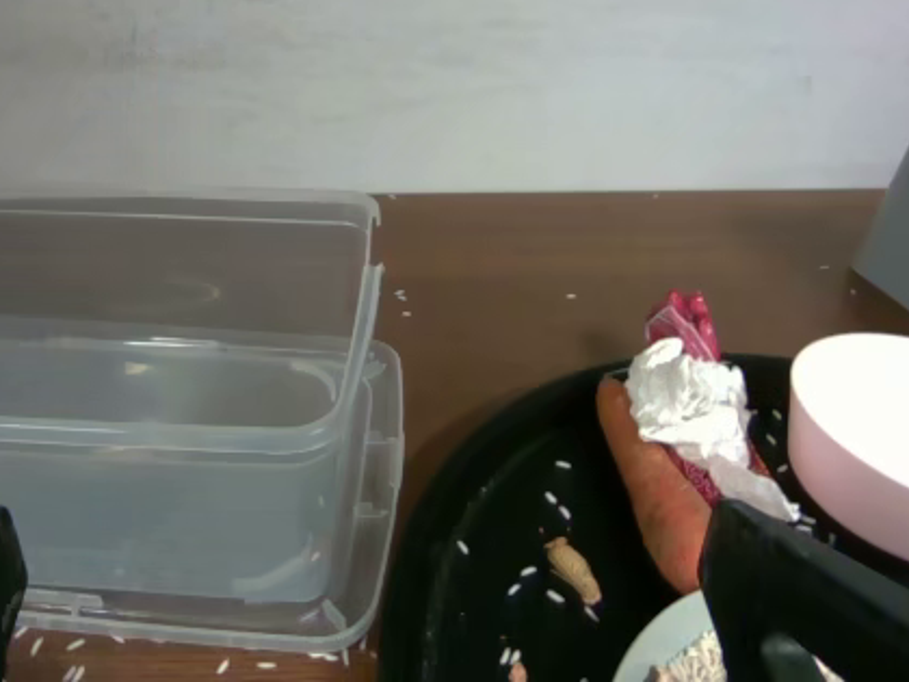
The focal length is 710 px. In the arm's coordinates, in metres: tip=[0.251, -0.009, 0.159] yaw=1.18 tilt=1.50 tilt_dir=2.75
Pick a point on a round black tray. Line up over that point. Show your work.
Round black tray: pixel (455, 620)
Where the gripper would land: below the image
Offset right in the image ≈ 0.035 m
Offset up in the image ≈ 0.100 m
Image right, in the arm's axes = (cos(yaw), sin(yaw)) = (cos(1.18), sin(1.18)) = (0.381, 0.925)
Image up, in the arm's axes = (-sin(yaw), cos(yaw)) = (-0.925, 0.381)
Move = offset right × image right + offset up × image up = 0.035 × (0.381, 0.925) + 0.100 × (-0.925, 0.381) = (-0.079, 0.070) m
New position = tip + move = (0.251, -0.009) + (-0.079, 0.070) = (0.172, 0.061) m
Distance to move = √((-0.079)² + 0.070²) = 0.106 m
Lined up before moving (within 0.02 m)? 0.106 ≥ 0.02, so no
